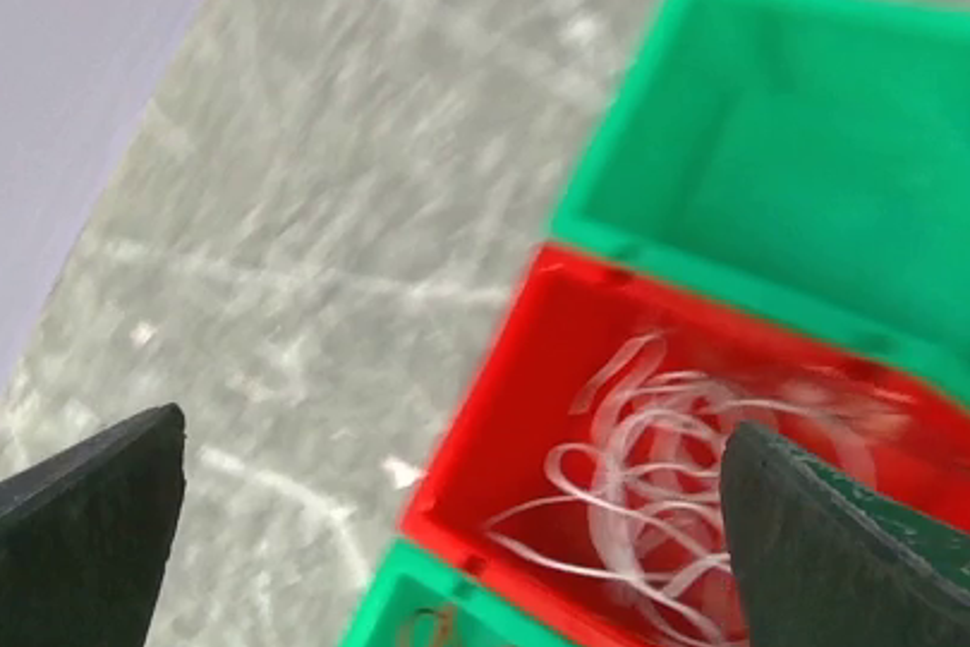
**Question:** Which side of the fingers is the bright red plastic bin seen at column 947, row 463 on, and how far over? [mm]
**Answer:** 157 mm to the right.

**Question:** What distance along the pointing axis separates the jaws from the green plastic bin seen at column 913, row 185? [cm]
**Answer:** 20.1 cm.

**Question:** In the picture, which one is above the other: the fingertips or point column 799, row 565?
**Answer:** The fingertips.

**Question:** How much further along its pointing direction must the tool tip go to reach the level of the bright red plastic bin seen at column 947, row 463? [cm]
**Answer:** 8.2 cm.

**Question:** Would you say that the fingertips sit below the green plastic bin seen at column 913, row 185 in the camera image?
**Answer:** Yes.

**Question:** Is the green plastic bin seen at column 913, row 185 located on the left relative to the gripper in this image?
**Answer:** No.

